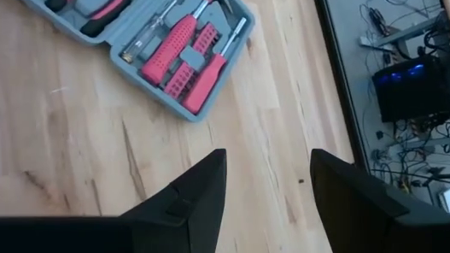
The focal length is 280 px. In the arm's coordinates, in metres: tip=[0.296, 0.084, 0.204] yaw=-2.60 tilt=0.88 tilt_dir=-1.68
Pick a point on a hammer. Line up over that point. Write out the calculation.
Hammer: at (154, 68)
Going straight down, the gripper lands at: (125, 180)
Offset right in the picture ≈ 0.011 m
Offset up in the picture ≈ 0.118 m
Picture right, in the arm's axes = (cos(yaw), sin(yaw)) = (cos(-2.60), sin(-2.60)) = (-0.857, -0.516)
Picture up, in the arm's axes = (-sin(yaw), cos(yaw)) = (0.516, -0.857)
Move = offset right × picture right + offset up × picture up = 0.011 × (-0.857, -0.516) + 0.118 × (0.516, -0.857) = (0.051, -0.107) m
Goal = tip + move = (0.296, 0.084) + (0.051, -0.107) = (0.347, -0.023) m
Distance to move = √(0.051² + (-0.107)²) = 0.119 m
Lined up to begin with (within 0.02 m)? 0.119 ≥ 0.02, so no
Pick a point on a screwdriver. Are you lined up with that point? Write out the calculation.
Screwdriver: at (207, 79)
Going straight down, the gripper lands at: (125, 180)
Offset right in the picture ≈ 0.078 m
Offset up in the picture ≈ 0.124 m
Picture right, in the arm's axes = (cos(yaw), sin(yaw)) = (cos(-2.60), sin(-2.60)) = (-0.857, -0.516)
Picture up, in the arm's axes = (-sin(yaw), cos(yaw)) = (0.516, -0.857)
Move = offset right × picture right + offset up × picture up = 0.078 × (-0.857, -0.516) + 0.124 × (0.516, -0.857) = (-0.003, -0.147) m
Goal = tip + move = (0.296, 0.084) + (-0.003, -0.147) = (0.293, -0.063) m
Distance to move = √((-0.003)² + (-0.147)²) = 0.147 m
Lined up (within 0.02 m)? 0.147 ≥ 0.02, so no
